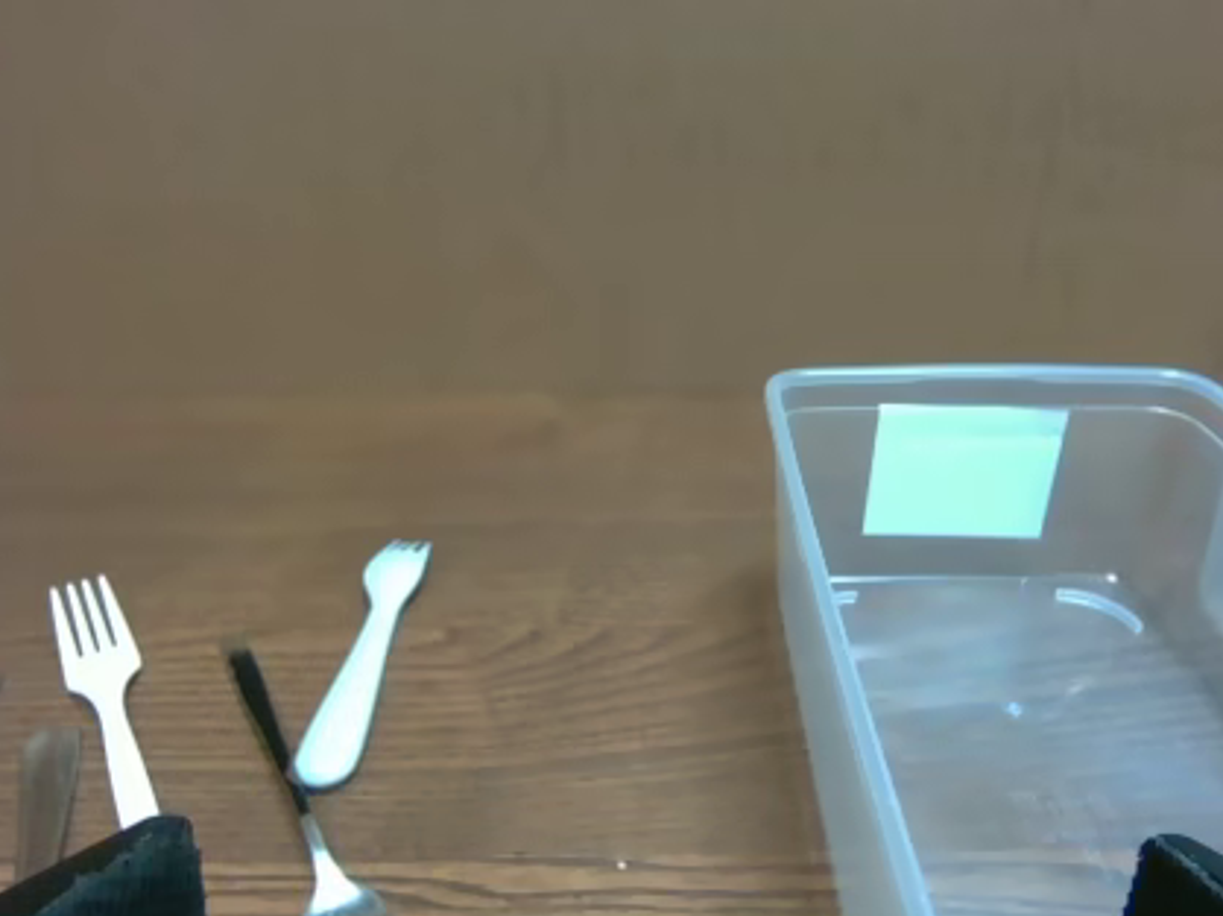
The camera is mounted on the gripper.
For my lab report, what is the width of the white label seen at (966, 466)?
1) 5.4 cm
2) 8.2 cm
2)
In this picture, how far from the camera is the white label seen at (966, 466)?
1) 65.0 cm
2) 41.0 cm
2)
